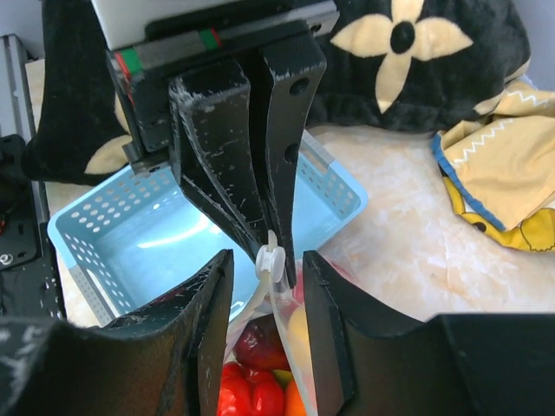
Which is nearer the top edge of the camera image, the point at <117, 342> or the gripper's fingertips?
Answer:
The gripper's fingertips.
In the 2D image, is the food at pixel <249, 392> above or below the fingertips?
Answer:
Below.
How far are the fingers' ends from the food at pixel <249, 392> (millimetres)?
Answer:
222 mm.
